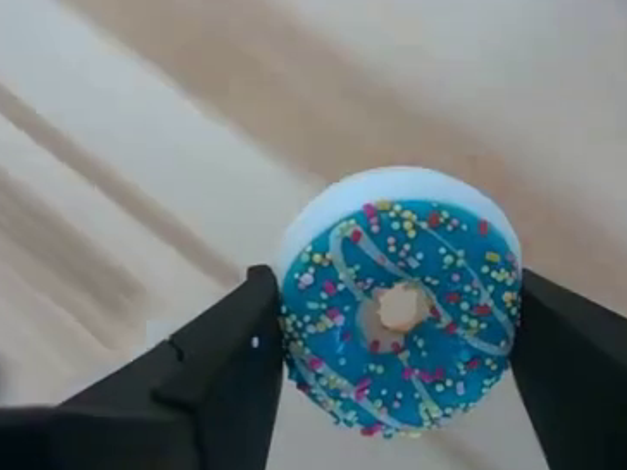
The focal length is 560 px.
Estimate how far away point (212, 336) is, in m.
0.076
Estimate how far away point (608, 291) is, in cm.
13.8
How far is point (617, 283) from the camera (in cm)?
13.7
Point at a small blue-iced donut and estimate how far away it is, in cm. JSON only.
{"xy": [398, 272], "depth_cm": 9.1}
